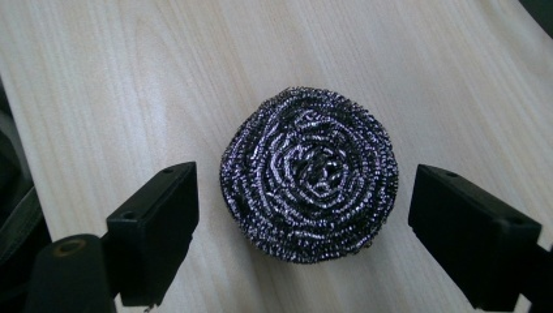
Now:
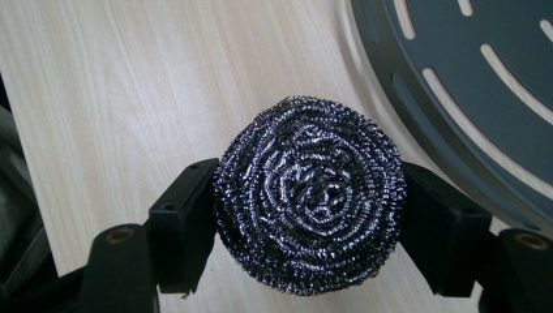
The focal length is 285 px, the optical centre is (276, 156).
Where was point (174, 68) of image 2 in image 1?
out of view
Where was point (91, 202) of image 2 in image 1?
[96, 127]
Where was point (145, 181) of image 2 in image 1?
[172, 95]
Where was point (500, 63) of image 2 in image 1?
out of view
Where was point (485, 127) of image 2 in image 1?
out of view
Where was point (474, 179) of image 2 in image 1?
out of view
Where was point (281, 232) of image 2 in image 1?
moved
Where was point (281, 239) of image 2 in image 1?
moved
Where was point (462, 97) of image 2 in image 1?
out of view
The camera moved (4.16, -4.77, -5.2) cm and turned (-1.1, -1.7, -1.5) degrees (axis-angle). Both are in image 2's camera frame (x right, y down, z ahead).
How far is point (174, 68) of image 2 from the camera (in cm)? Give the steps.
In image 1: out of view, so can't triangulate
Estimated depth ≈ 18.7 cm
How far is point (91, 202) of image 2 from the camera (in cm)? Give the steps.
In image 1: (96, 127)
Lens distortion: small
With the camera's turn undone = (96, 127) rotated by (1.1, 1.7, 1.5) degrees = (108, 118)
Parallax in y = 118 - 202 = -84 px
Pixels from centre = 118 - 156 = -38 px
Depth = (focal length * move down - pixels from centre * move ahead) / parallax = (285 * (-4.77) - (-38) * (-5.2)) / (-84) = (-1359.45 - 197.6) / (-84) = -1557.05 / (-84) = 18.5 cm
